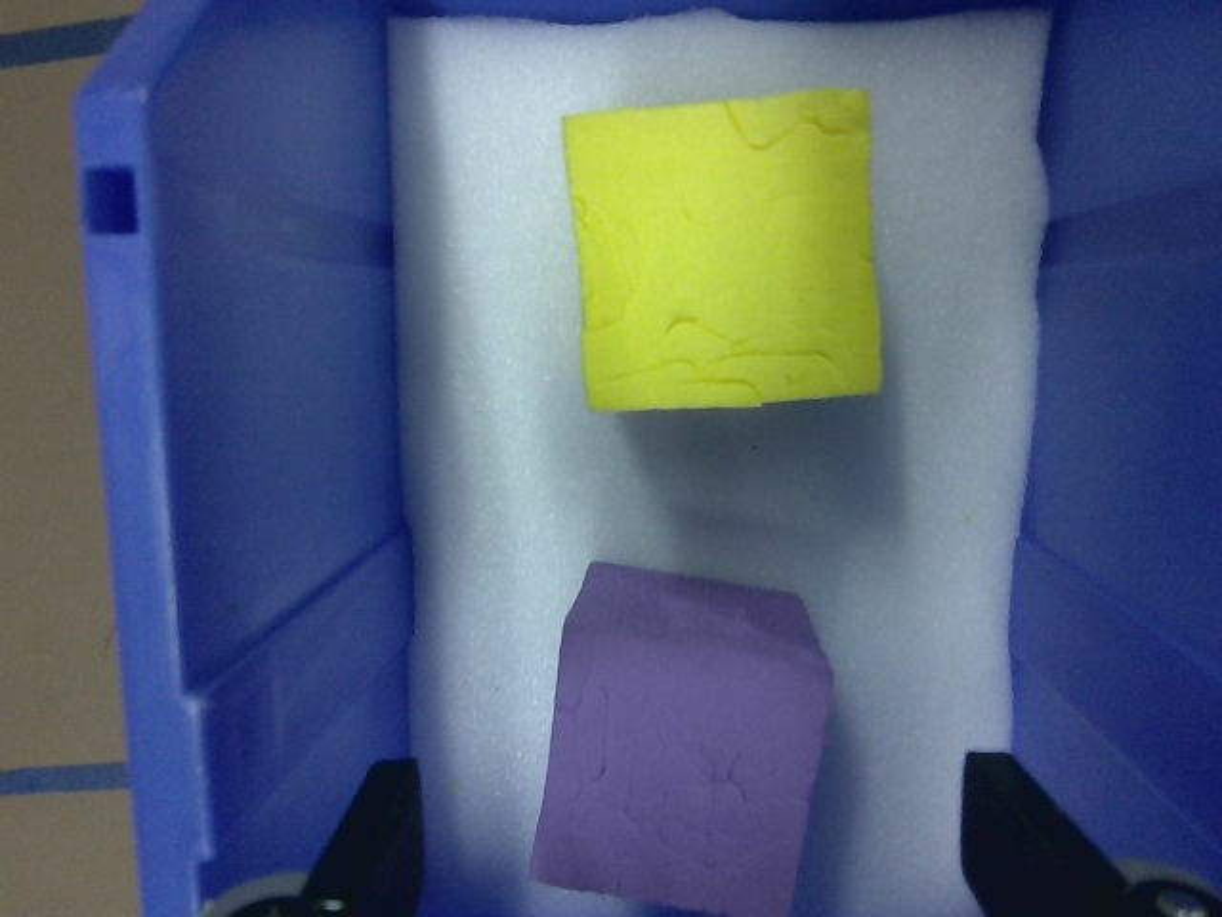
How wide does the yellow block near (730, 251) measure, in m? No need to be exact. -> 0.06 m
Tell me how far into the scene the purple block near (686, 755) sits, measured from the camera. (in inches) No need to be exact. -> 8 in
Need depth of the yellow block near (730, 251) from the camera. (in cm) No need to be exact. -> 18 cm
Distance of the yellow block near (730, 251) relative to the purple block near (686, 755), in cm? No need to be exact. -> 11 cm
